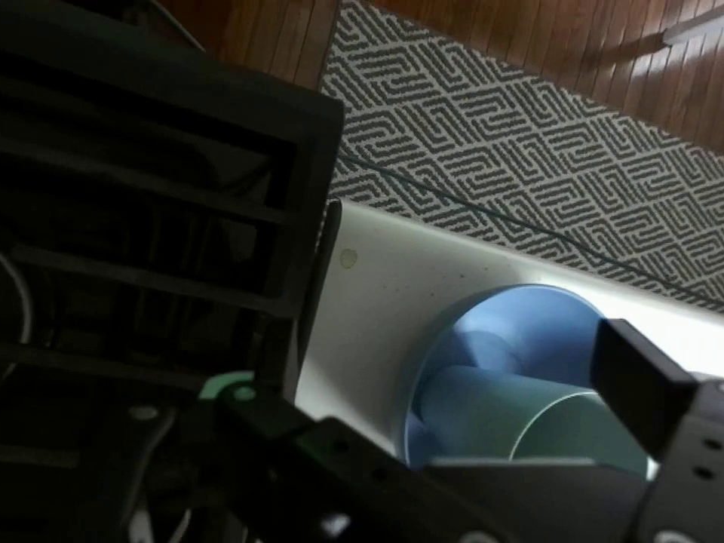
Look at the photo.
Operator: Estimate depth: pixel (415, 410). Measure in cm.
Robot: 38.4 cm
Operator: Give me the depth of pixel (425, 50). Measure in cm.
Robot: 133.3 cm
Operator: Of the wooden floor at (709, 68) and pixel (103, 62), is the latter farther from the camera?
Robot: No
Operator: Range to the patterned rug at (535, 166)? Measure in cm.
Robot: 145.8 cm
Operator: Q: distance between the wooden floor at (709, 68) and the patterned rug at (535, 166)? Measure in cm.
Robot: 66.2 cm
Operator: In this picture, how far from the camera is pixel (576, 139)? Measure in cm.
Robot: 149.8 cm
